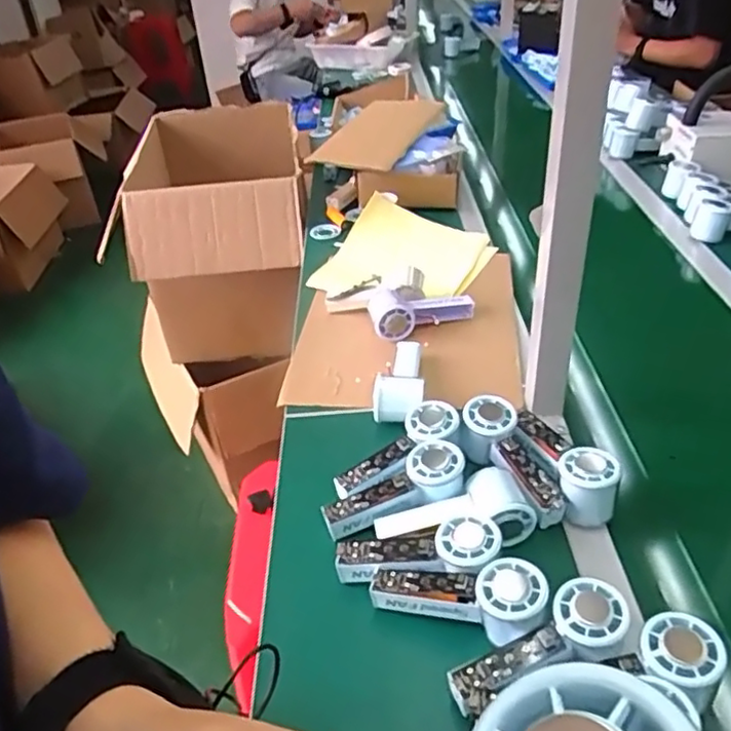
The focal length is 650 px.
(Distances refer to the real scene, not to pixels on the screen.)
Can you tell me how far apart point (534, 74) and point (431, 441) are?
163.6cm

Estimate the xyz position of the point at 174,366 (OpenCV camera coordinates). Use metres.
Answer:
(-0.425, 0.001, 1.448)

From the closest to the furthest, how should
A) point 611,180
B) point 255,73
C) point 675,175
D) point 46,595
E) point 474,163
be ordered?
point 46,595
point 675,175
point 611,180
point 474,163
point 255,73

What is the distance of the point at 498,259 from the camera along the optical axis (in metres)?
1.065

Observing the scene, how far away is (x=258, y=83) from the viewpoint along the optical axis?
2670mm

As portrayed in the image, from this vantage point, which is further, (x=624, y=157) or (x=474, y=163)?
(x=474, y=163)

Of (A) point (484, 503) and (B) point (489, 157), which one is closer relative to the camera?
(A) point (484, 503)

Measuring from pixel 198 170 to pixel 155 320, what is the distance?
0.401 metres

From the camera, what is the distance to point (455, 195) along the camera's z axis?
120.2cm

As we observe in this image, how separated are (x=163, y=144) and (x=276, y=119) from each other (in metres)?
0.316

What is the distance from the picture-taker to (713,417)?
3.332 feet

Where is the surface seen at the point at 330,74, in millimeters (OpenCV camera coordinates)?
(-113, -927, 2077)

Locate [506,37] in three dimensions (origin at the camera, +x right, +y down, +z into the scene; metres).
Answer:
(0.459, -1.067, 2.123)

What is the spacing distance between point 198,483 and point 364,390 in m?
1.035

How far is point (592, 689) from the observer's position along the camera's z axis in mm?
161

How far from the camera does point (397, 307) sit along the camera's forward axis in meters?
0.910

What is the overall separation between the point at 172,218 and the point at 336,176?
36.6cm

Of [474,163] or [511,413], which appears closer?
[511,413]

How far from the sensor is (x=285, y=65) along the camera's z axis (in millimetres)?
2606

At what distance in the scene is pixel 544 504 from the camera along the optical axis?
2.091ft

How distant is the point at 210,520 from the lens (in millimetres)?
1684

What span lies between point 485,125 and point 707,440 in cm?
170.4

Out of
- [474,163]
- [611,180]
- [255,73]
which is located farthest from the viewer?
[255,73]
